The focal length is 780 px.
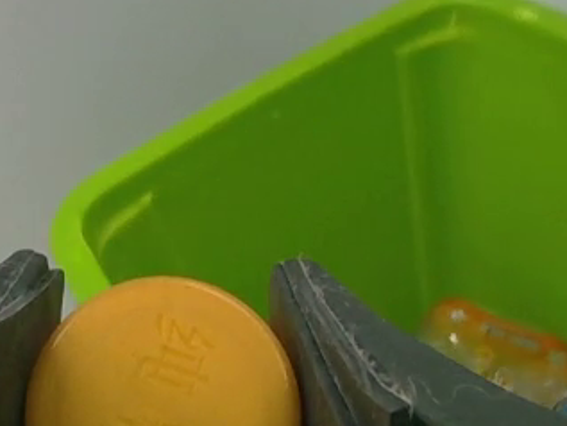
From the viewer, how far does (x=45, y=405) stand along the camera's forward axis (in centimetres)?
10.1

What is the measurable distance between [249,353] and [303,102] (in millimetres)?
365

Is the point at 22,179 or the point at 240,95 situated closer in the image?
the point at 240,95

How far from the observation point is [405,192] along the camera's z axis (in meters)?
0.553

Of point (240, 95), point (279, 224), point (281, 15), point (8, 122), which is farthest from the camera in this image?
point (281, 15)

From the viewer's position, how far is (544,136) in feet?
1.541

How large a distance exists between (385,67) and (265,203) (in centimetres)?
11.1

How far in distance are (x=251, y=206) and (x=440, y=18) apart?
161 mm

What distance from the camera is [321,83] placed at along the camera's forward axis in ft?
1.521

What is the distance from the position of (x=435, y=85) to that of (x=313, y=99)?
3.47 inches

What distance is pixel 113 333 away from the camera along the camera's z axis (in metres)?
0.105

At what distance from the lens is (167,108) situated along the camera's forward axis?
23.82 inches

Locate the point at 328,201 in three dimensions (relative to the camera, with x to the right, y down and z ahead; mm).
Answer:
(27, -8, 513)

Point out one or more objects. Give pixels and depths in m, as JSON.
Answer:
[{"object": "orange-capped bottle", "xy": [163, 417], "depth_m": 0.100}, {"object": "orange-tinted bottle", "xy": [499, 346], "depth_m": 0.542}]

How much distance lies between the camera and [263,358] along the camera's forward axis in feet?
0.353

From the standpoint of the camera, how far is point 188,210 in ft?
1.466

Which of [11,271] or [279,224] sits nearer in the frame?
[11,271]

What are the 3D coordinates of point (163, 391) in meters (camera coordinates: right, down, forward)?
(-0.016, 0.023, 0.102)
